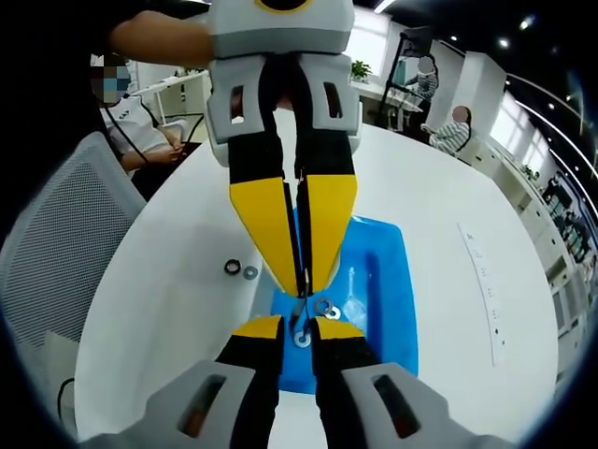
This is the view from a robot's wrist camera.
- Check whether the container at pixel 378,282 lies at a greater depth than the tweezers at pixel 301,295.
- yes
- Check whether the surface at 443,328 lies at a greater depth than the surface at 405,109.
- no
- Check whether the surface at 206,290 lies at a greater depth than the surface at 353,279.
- no
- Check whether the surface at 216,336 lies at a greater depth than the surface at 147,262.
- no
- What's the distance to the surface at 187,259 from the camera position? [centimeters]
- 20 centimeters
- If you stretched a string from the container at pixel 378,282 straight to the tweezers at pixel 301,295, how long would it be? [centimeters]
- 16 centimeters
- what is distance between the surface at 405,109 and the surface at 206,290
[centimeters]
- 236 centimeters
